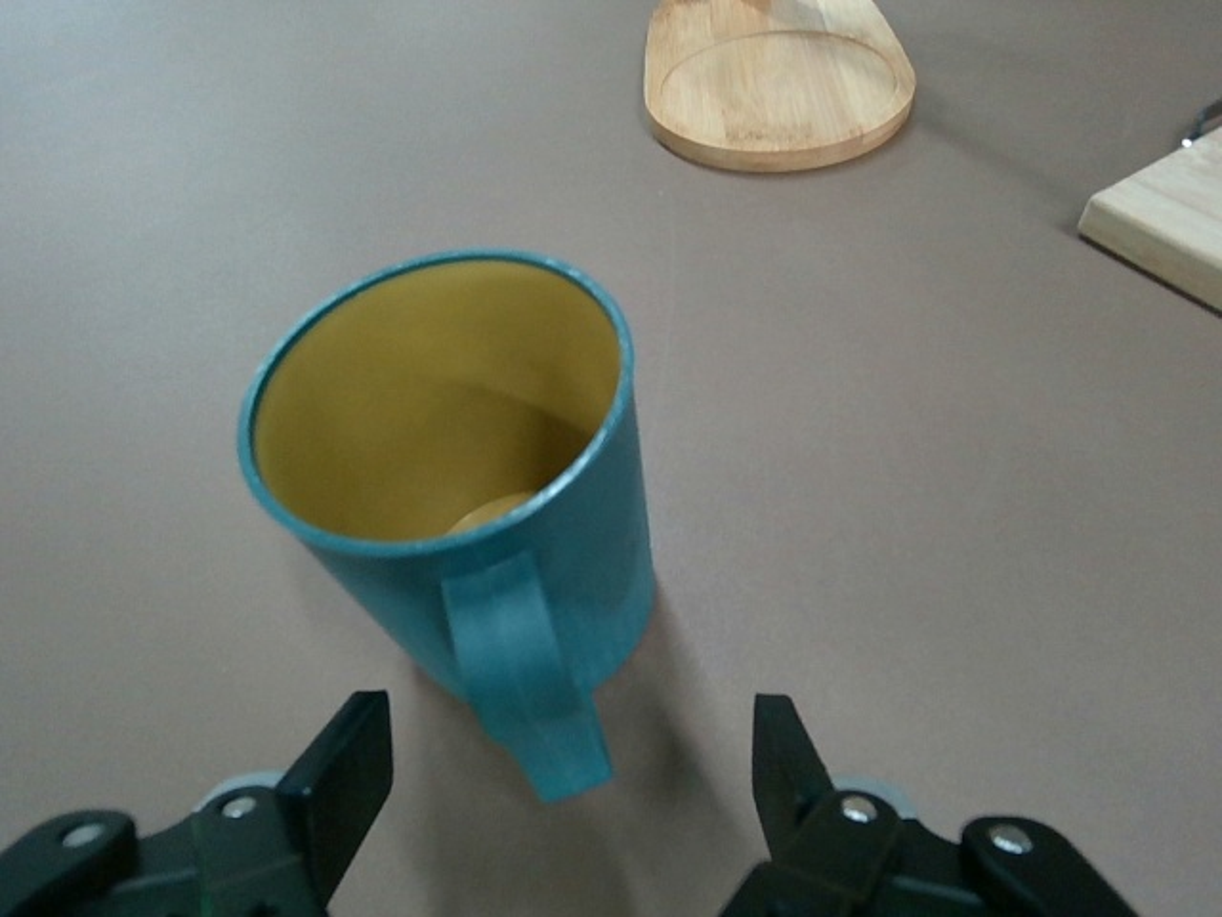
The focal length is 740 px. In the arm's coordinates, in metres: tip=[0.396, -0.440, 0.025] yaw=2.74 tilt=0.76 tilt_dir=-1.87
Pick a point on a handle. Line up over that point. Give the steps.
Handle: at (531, 707)
Where the gripper would land: (570, 746)
Error right in the image ≈ 0.000 m
Error up in the image ≈ -0.005 m, after correcting for the viewing angle (in raw pixels, the point is above the landing spot)
Image right, in the arm's axes = (cos(yaw), sin(yaw)) = (cos(2.74), sin(2.74)) = (-0.920, 0.391)
Image up, in the arm's axes = (-sin(yaw), cos(yaw)) = (-0.391, -0.920)
Move = error right · image right + error up · image up = 0.000 · (-0.920, 0.391) + (-0.005) · (-0.391, -0.920) = (0.002, 0.005) m
New position = tip + move = (0.396, -0.440) + (0.002, 0.005) = (0.398, -0.435) m
Length of the move = √(0.002² + 0.005²) = 0.005 m
Lined up before the move (within 0.02 m)? 0.005 < 0.02, so yes
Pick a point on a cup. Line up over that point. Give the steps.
Cup: at (440, 428)
Where the gripper would land: (570, 746)
Error right in the image ≈ -0.037 m
Error up in the image ≈ 0.087 m
Image right, in the arm's axes = (cos(yaw), sin(yaw)) = (cos(2.74), sin(2.74)) = (-0.920, 0.391)
Image up, in the arm's axes = (-sin(yaw), cos(yaw)) = (-0.391, -0.920)
Move = error right · image right + error up · image up = -0.037 · (-0.920, 0.391) + 0.087 · (-0.391, -0.920) = (0.000, -0.095) m
New position = tip + move = (0.396, -0.440) + (0.000, -0.095) = (0.396, -0.535) m
Length of the move = √(0.000² + (-0.095)²) = 0.095 m
Lined up before the move (within 0.02 m)? 0.095 ≥ 0.02, so no
